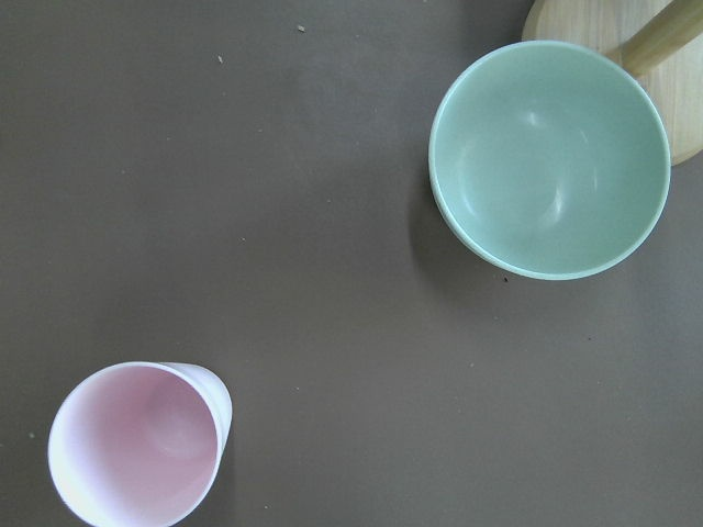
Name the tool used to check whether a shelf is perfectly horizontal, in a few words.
A spirit level
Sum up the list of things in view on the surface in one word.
Kitchenware
Find the distance between the pink cup at [138, 438] and the camera. Answer in inches.
11.6 inches
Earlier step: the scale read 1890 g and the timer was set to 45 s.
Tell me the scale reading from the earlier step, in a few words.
1890 g
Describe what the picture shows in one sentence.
A pale green bowl, a tilted pink cup and part of a light wooden item with a rod sit on a dark grey-brown surface.
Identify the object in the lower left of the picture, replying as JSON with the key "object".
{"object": "pink cup"}
From the viewpoint of this shot, is the point at [288, 299] under 30 inches away?
yep
